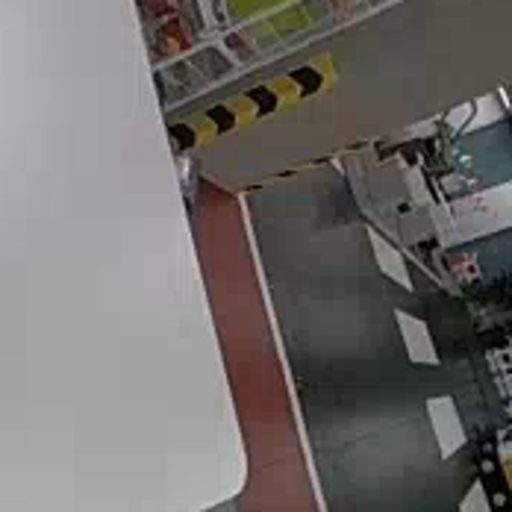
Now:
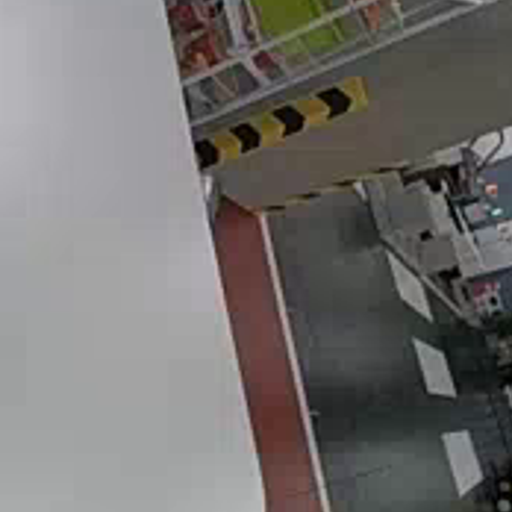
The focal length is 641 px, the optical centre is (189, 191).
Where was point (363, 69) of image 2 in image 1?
[332, 47]
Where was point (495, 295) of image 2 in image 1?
[473, 264]
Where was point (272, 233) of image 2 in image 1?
[251, 212]
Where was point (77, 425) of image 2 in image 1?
[63, 396]
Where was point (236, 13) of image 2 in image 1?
out of view
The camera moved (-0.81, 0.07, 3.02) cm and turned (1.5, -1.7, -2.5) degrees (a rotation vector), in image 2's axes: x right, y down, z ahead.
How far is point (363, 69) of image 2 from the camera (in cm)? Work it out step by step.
In image 1: (332, 47)
Lens distortion: small
Corrected for the turn = (332, 47) rotated by (-1.5, 1.7, 2.5) degrees = (357, 70)
Disparity in x = 357 − 363 = -6 px, too small to triangulate
Depth by eye ≈ 239.9 cm
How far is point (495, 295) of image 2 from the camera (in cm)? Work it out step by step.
In image 1: (473, 264)
Lens distortion: small
Corrected for the turn = (473, 264) rotated by (-1.5, 1.7, 2.5) degrees = (493, 295)
Disparity in x = 493 − 495 = -2 px, too small to triangulate
Depth by eye ≈ 1038.9 cm
